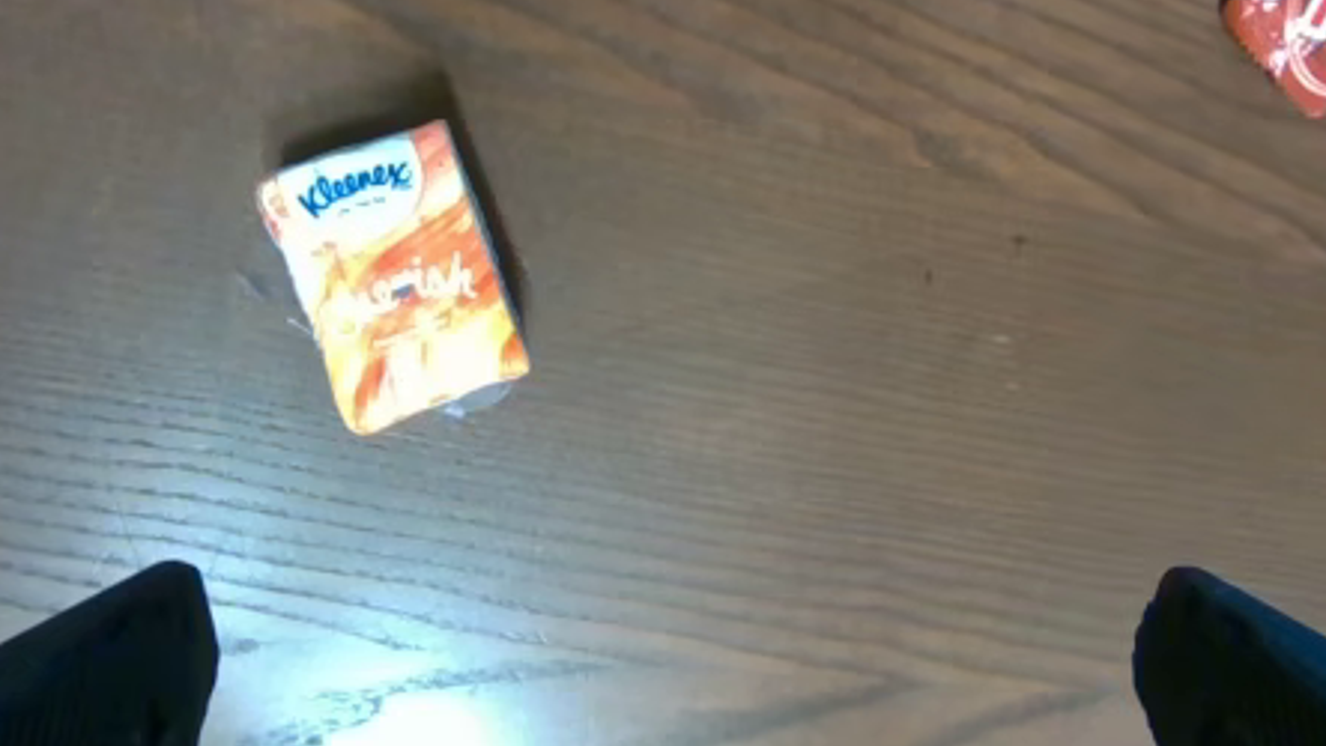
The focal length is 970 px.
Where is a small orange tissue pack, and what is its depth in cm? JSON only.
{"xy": [371, 213], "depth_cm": 25.6}
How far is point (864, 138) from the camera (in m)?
0.328
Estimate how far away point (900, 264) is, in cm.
33.4
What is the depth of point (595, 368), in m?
0.308
